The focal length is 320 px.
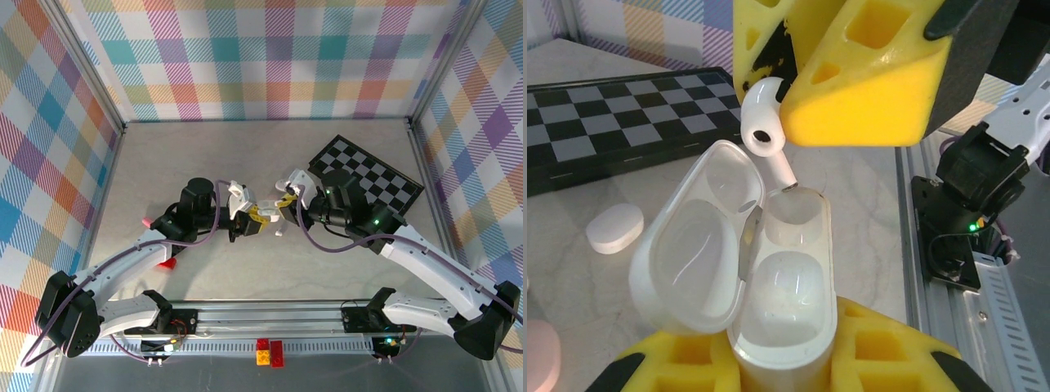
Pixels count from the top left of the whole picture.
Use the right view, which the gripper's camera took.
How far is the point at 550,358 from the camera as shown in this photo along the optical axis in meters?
0.240

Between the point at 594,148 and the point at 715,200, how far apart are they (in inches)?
14.86

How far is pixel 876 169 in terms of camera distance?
0.532 metres

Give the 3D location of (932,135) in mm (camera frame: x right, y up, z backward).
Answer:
(305, 127, -653)

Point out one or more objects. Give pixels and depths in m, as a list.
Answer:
- open charging case [780, 302]: 0.067 m
- white earbud [764, 135]: 0.081 m

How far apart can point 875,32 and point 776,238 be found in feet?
0.176

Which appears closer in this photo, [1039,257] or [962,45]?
[962,45]

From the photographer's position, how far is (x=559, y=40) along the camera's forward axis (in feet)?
2.122

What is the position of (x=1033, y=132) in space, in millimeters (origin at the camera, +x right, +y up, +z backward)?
(253, 65, -323)

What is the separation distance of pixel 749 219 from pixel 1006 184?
35.6 centimetres

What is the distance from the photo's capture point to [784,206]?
0.086m

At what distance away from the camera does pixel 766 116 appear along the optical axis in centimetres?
7.6

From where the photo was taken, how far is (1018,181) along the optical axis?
341mm

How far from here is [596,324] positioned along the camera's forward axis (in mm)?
283

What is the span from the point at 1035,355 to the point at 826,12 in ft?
1.406

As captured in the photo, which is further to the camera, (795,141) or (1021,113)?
(1021,113)

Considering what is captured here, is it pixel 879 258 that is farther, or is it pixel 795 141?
pixel 879 258

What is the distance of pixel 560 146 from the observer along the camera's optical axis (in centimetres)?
37.5
